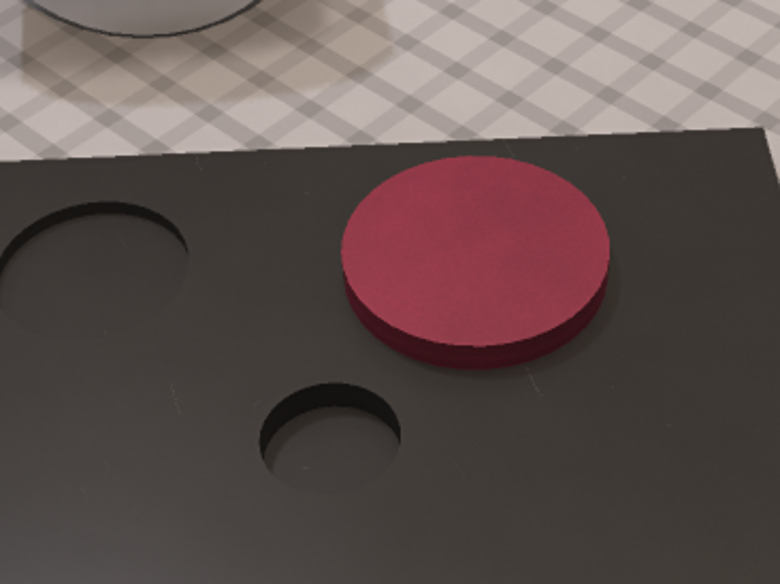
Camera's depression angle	46°
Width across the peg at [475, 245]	5 centimetres
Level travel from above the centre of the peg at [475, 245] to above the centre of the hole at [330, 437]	5 centimetres
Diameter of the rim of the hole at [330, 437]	3 centimetres
